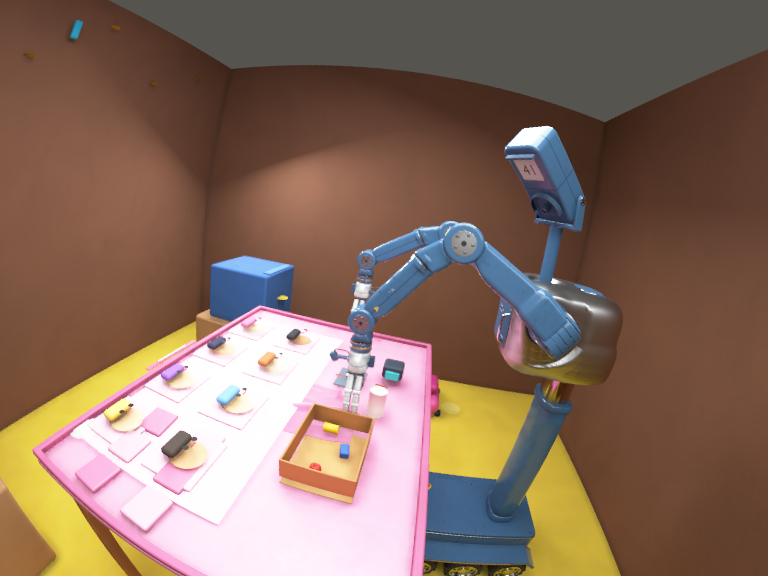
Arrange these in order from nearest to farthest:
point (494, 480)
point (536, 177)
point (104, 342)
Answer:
point (536, 177)
point (494, 480)
point (104, 342)

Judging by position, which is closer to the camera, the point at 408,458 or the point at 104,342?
the point at 408,458

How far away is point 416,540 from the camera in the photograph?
0.515 metres

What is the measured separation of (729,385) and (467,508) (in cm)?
123.6

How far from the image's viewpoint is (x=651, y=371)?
4.277ft

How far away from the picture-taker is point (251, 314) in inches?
59.24

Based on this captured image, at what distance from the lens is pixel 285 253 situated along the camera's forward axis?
2.756 meters

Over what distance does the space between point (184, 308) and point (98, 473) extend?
8.721 feet

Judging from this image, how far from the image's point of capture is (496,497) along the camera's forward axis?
1095 millimetres

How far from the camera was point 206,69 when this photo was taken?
83.23 inches

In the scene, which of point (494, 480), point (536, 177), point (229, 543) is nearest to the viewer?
point (229, 543)

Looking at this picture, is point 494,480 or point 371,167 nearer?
point 494,480

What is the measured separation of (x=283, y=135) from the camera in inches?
99.42

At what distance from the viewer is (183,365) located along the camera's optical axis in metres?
0.949

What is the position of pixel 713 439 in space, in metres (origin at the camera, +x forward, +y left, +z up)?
(0.740, -1.343, -0.617)

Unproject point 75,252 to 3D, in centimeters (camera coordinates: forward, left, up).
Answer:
(141.6, 195.7, 22.5)

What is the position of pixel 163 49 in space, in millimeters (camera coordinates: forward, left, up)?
(1568, 1627, 1759)

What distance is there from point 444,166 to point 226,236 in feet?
6.696

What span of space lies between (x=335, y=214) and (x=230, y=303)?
113.2 cm

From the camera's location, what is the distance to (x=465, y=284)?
102.48 inches

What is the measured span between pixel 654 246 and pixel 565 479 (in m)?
1.552

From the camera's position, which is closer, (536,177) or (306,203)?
(536,177)

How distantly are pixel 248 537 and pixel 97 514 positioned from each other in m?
0.317
